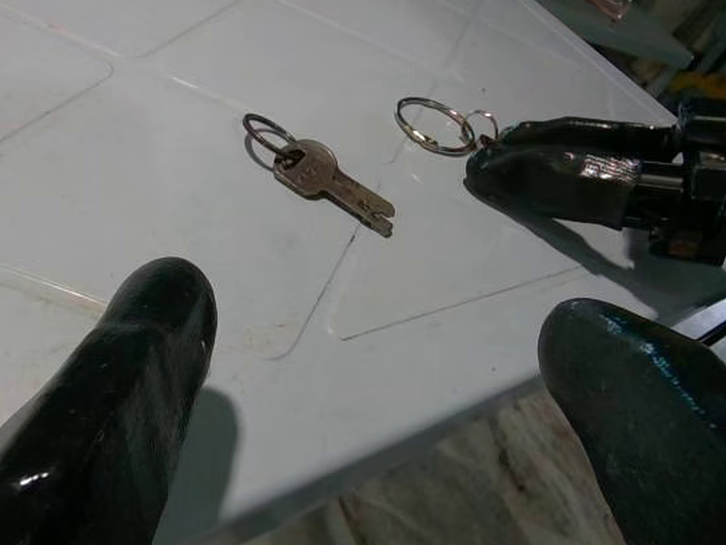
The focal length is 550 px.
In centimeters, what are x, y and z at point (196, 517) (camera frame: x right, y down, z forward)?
(-3.6, 5.3, 11.5)

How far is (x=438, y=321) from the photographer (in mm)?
181

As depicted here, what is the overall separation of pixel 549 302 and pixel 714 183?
0.067 m

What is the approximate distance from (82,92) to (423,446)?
16.6cm

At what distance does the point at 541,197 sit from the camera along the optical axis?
22.3cm

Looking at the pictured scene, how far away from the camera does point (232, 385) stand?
5.43 inches

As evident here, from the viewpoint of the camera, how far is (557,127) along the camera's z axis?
231 millimetres

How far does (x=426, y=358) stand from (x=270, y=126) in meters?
0.112

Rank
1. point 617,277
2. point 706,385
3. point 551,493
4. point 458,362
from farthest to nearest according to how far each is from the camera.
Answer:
point 551,493 → point 617,277 → point 458,362 → point 706,385

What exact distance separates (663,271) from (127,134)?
0.230 m

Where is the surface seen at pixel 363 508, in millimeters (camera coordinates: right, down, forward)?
(1, 386, 888)

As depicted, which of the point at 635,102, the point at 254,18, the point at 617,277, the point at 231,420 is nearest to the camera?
the point at 231,420

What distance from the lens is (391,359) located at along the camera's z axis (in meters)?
0.163

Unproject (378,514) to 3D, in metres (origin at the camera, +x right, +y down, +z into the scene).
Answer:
(0.025, 0.397, 0.890)

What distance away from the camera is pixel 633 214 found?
8.16 inches

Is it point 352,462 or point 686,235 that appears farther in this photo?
point 686,235

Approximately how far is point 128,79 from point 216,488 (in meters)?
0.158

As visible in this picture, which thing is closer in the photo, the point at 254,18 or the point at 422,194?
the point at 422,194

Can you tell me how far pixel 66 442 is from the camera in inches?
2.24

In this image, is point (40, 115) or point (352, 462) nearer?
point (352, 462)

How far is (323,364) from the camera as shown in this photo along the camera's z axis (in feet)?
0.502

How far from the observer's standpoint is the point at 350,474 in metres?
0.138
